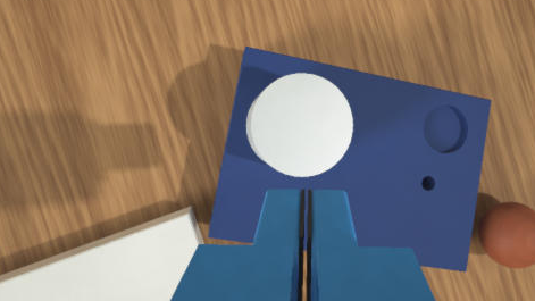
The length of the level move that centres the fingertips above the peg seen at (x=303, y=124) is 3.4 centimeters.
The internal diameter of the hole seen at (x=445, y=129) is 2.8 centimeters.
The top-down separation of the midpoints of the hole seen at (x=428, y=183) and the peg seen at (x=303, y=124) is 8.5 centimeters.
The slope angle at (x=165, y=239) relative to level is 0 degrees.
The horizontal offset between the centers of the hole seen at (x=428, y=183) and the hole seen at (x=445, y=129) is 3.3 centimeters.
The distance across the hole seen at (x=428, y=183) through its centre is 0.8 centimeters.
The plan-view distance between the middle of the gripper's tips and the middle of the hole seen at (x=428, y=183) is 8.7 centimeters.
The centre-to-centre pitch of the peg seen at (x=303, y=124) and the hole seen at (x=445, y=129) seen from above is 9.0 centimeters.
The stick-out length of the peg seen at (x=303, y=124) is 3.7 centimeters.
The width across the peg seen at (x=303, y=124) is 4.7 centimeters.
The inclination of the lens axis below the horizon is 84 degrees.
